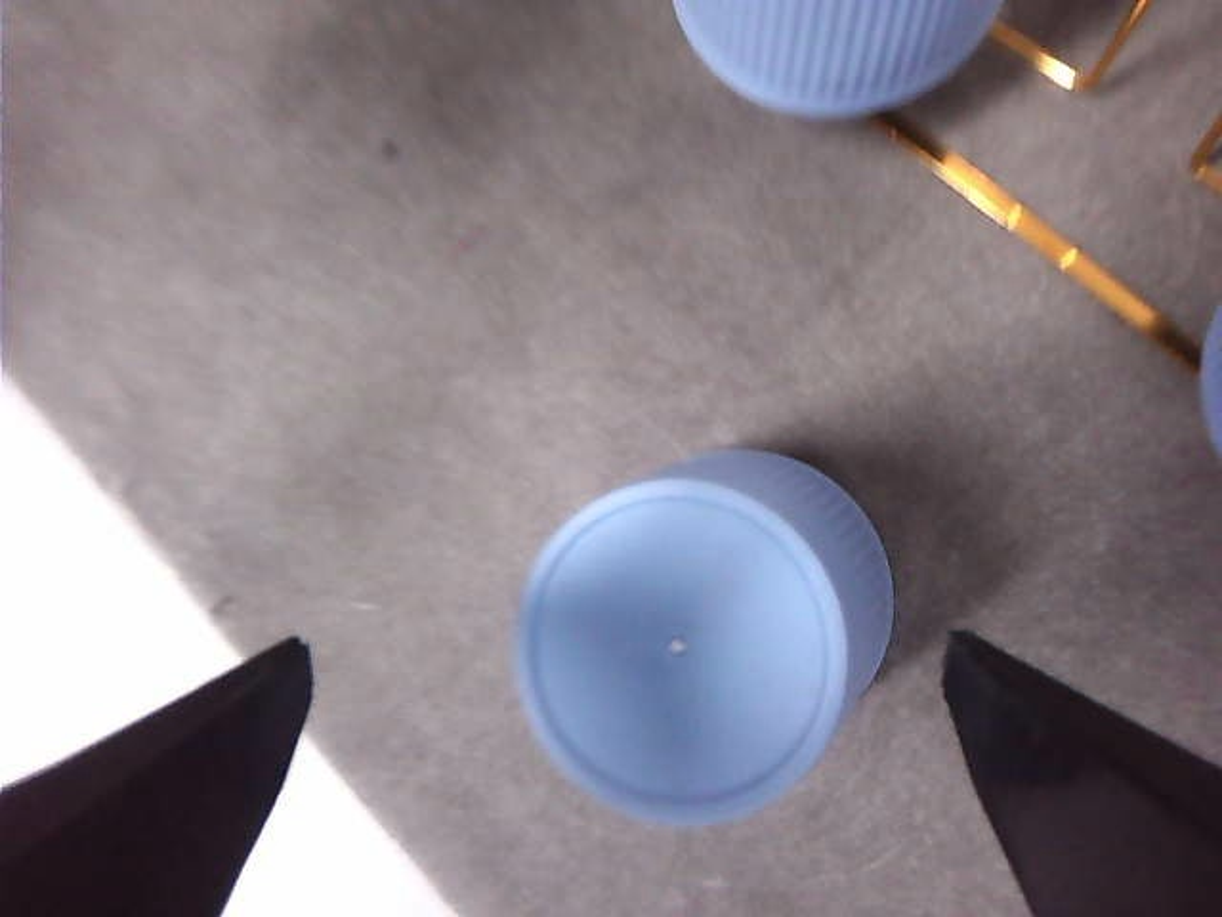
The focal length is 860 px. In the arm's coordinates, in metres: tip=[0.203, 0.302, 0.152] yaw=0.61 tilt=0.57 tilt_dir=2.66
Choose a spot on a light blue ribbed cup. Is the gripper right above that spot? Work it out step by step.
Light blue ribbed cup: at (711, 606)
Going straight down, the gripper lands at: (665, 650)
Error right in the picture ≈ 0.008 m
Error up in the picture ≈ 0.008 m
Picture right, in the arm's axes = (cos(yaw), sin(yaw)) = (cos(0.61), sin(0.61)) = (0.820, 0.573)
Picture up, in the arm's axes = (-sin(yaw), cos(yaw)) = (-0.573, 0.820)
Move = error right * picture right + error up * picture up = 0.008 * (0.820, 0.573) + 0.008 * (-0.573, 0.820) = (0.002, 0.011) m
Goal = tip + move = (0.203, 0.302) + (0.002, 0.011) = (0.205, 0.313) m
Length of the move = sqrt(0.002^2 + 0.011^2) = 0.011 m
Lined up (within 0.02 m)? 0.011 < 0.02, so yes
